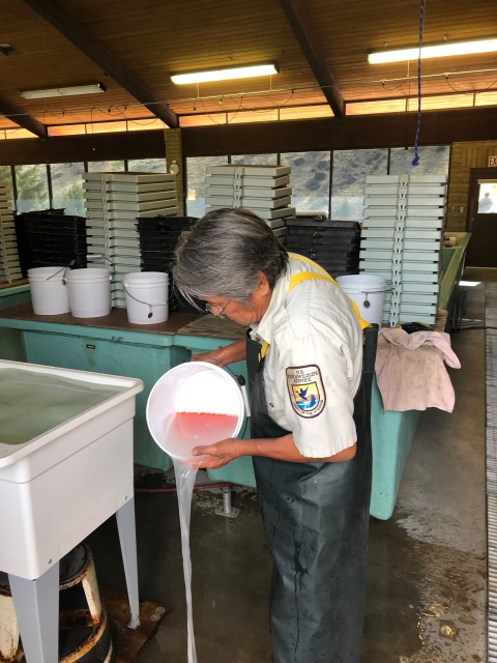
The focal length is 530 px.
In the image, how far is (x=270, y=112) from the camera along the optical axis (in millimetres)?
9914

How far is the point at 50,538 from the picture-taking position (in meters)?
1.32

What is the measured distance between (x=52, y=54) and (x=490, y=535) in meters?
9.00

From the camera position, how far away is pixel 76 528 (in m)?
1.42

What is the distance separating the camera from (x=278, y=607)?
1540mm

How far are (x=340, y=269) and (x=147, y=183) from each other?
1305mm

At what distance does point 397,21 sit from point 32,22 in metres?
5.01

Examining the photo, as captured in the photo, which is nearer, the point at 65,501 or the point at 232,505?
the point at 65,501

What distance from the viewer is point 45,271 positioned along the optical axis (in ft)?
10.1

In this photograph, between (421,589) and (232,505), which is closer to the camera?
(421,589)

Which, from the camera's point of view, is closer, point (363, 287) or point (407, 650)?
point (407, 650)

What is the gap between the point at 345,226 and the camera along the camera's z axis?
9.16ft

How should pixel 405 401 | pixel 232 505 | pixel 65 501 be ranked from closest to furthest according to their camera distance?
pixel 65 501, pixel 405 401, pixel 232 505

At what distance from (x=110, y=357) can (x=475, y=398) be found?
2887 millimetres

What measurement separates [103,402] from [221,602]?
109cm

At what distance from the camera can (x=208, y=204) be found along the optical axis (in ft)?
10.2

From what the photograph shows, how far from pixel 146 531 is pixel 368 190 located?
6.53ft

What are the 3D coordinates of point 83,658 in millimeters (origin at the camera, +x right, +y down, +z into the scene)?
(-482, 953, 1552)

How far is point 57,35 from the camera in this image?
7.86 m

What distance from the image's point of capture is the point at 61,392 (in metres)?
1.62

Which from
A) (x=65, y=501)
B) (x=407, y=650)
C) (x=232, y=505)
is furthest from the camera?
(x=232, y=505)

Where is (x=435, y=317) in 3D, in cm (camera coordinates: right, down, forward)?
(97, -7, 277)

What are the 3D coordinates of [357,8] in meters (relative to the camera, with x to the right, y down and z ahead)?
(1.36, -4.01, 6.62)
